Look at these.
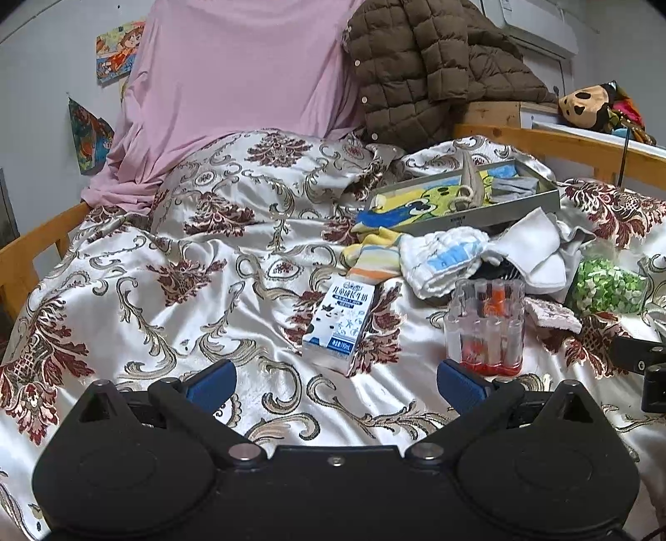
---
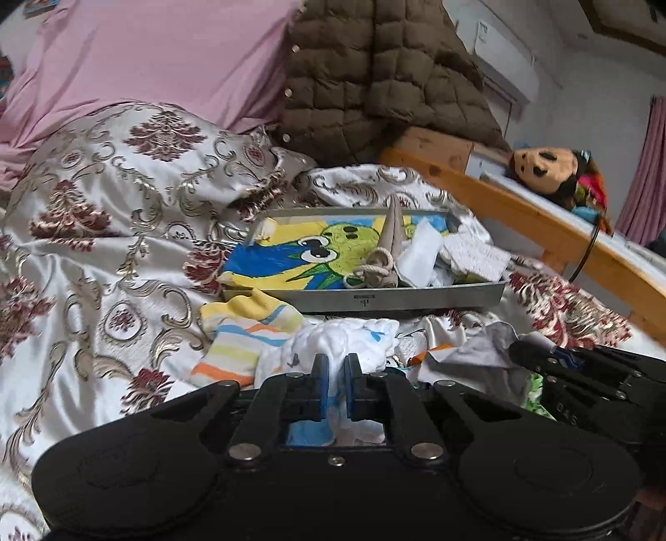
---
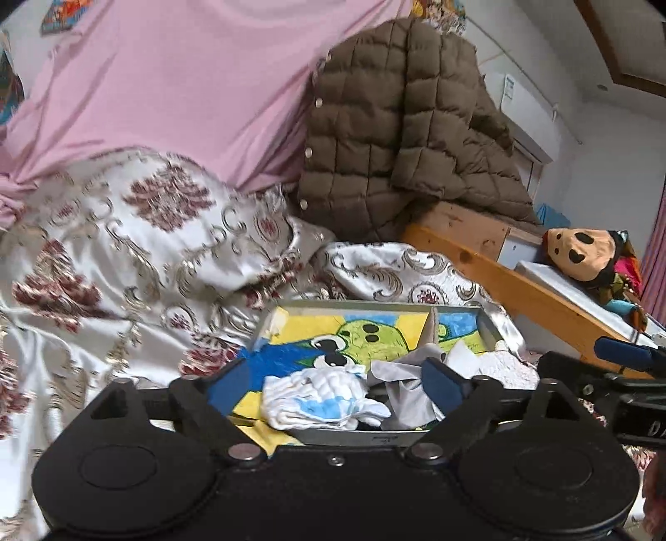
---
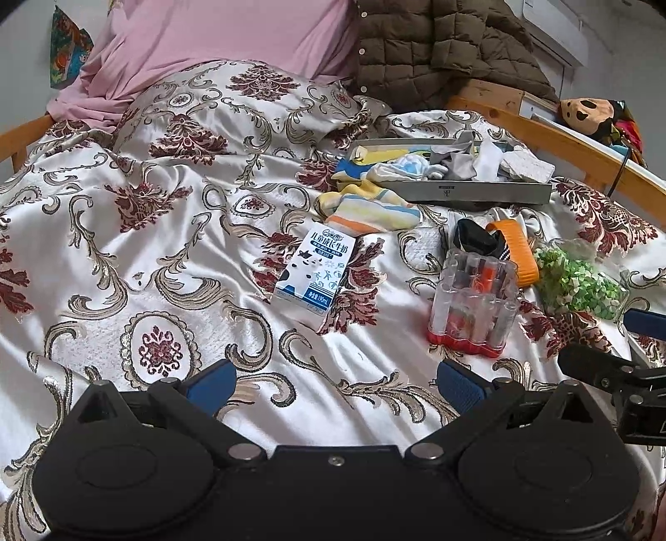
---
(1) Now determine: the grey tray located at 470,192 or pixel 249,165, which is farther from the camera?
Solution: pixel 249,165
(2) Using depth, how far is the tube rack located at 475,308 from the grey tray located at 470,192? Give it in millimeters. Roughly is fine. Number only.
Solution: 259
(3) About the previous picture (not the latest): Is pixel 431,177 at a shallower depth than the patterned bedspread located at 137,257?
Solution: No
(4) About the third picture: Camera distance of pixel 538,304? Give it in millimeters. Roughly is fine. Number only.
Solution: 431
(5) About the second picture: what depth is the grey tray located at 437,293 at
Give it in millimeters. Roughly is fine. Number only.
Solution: 354
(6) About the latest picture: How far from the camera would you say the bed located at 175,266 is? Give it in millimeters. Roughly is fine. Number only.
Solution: 290
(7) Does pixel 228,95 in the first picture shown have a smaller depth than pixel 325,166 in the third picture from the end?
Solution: No
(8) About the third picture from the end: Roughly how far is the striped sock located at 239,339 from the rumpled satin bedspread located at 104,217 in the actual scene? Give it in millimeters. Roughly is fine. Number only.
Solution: 339
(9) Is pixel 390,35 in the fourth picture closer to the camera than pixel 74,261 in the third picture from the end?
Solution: No
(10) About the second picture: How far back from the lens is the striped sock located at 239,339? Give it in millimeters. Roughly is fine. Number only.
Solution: 281
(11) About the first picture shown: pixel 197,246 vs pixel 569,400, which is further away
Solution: pixel 197,246
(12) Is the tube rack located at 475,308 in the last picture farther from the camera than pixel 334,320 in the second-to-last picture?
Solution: No
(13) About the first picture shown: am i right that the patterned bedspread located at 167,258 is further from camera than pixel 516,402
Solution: Yes
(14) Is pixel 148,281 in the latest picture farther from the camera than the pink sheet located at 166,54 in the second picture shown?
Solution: No
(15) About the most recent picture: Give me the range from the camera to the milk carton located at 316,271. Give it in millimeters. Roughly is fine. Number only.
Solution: 298
